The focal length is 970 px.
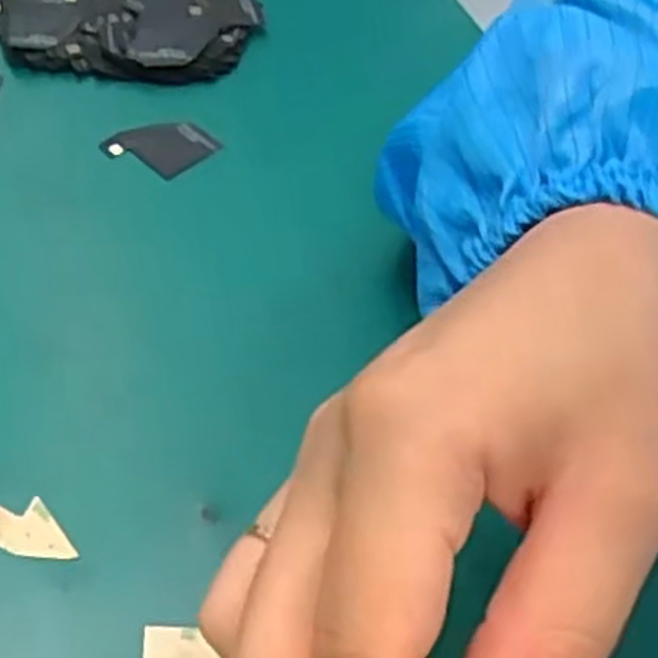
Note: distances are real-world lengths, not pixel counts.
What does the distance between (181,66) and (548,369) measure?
254mm

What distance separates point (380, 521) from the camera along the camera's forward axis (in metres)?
0.161

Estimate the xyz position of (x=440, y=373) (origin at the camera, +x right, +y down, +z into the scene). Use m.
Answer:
(0.018, 0.007, 0.170)

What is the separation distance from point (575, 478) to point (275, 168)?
214mm

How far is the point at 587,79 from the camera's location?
230 mm

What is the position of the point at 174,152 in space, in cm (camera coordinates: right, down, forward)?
(-5.8, -6.7, 35.8)

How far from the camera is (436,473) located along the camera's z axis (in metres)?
0.164

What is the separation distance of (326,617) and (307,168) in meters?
0.225

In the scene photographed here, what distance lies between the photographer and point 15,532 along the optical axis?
25.8 cm

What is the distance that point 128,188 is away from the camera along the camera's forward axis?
348 mm

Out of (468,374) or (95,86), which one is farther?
(95,86)

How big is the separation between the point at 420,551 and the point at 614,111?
0.117 metres

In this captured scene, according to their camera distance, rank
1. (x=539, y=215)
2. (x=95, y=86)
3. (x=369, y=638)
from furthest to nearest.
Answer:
(x=95, y=86) > (x=539, y=215) > (x=369, y=638)

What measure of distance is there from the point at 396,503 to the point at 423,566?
10mm

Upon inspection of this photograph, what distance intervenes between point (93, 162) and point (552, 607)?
0.243m

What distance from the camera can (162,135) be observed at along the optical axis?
36.2 cm

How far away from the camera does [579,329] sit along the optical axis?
18.1cm

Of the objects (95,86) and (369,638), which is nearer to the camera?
(369,638)

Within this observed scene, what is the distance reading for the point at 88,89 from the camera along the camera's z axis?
0.372 m

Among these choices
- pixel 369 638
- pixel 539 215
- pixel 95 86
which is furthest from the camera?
pixel 95 86

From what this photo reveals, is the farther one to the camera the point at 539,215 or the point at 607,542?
the point at 539,215

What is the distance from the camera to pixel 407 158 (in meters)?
0.289

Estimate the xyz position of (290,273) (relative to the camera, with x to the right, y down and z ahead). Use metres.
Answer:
(-0.014, -0.020, 0.340)
